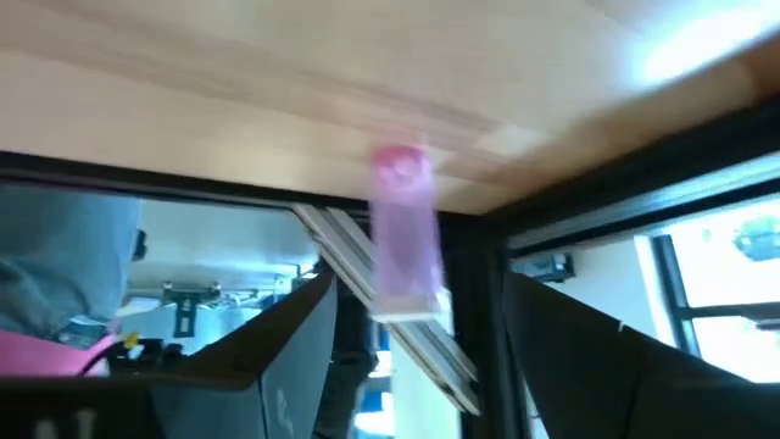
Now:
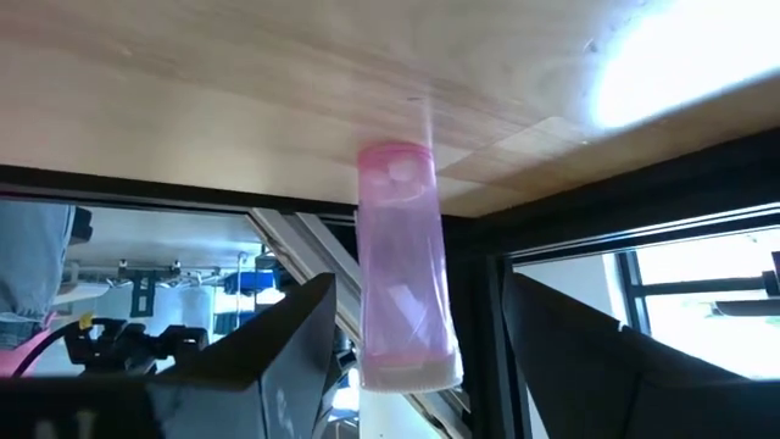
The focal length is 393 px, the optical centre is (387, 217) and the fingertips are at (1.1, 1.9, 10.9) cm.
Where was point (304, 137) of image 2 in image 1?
[328, 142]
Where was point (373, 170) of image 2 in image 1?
[380, 168]
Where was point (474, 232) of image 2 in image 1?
[479, 229]
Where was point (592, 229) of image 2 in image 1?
[583, 213]
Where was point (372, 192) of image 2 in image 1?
[379, 189]
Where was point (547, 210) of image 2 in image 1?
[535, 203]
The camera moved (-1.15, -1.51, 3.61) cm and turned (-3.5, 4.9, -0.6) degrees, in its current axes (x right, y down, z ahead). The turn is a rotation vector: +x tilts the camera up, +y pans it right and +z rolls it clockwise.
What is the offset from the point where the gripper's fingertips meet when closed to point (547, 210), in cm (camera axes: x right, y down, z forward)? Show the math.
In image 1: (535, 203)
Lens distortion: small
Corrected for the turn = (535, 203) rotated by (3.5, -4.9, 0.6) degrees = (498, 181)
Shift in x = 498 - 547 = -49 px
Pixels from centre = 498 - 387 = 111 px
Depth = (focal length * move right - pixels from centre * move ahead) / shift = (393 * (-1.15) - 111 * 3.61) / (-49) = (-451.95 - 400.71) / (-49) = -852.66 / (-49) = 17.4 cm
Right of the camera = (x - centre x) * depth / focal length = (547 - 387) * 17.4 / 393 = 7.1 cm
Down from the camera = (y - centre y) * depth / focal length = (210 - 217) * 17.4 / 393 = -0.3 cm
From the fingertips = (right, down, depth) - fingertips = (7.1, -0.3, 17.4) - (1.1, 1.9, 10.9) = (6.0, -2.2, 6.5) cm
Between the fingers? no
